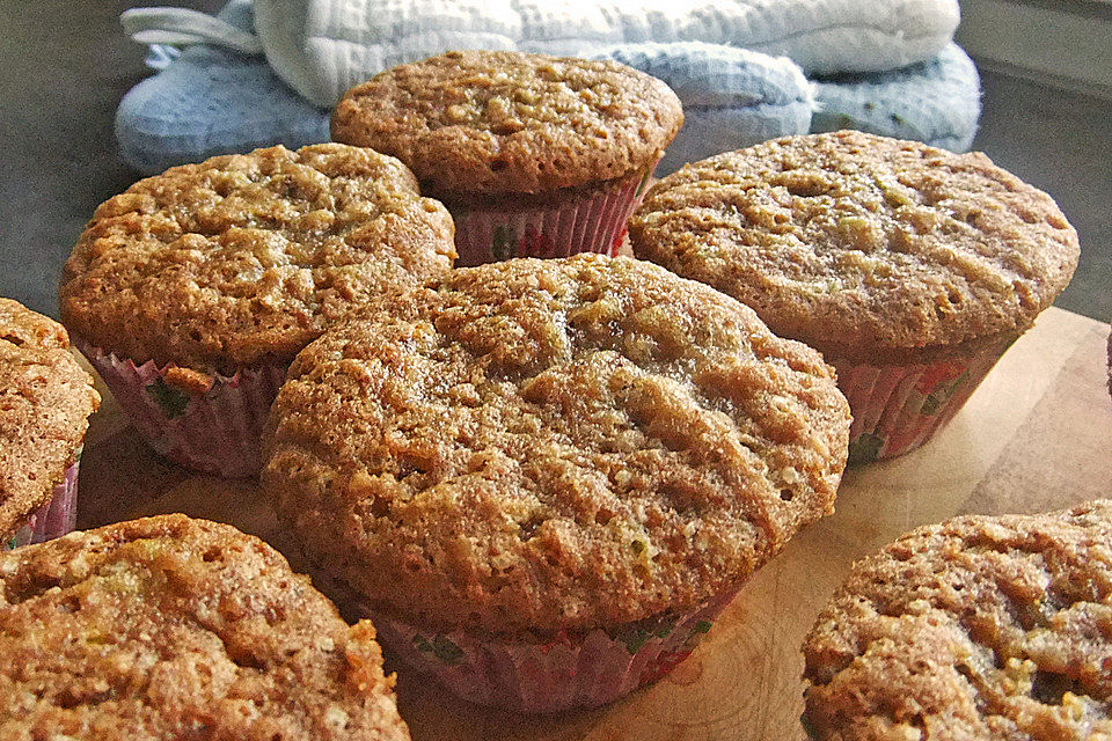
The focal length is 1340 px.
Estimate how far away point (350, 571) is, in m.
0.181
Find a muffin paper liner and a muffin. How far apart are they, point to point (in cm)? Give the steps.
Muffin paper liner: pixel (550, 661), depth ≈ 18.8 cm
Muffin: pixel (550, 472), depth ≈ 18.4 cm
Gap across the image ≈ 2.7 cm
Depth gap = 18.8 − 18.4 = 0.4 cm
Distance = √(gap across the image² + depth gap²) = √(2.7² + 0.4²) = 2.7 cm
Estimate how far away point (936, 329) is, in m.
0.221
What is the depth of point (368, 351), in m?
0.201
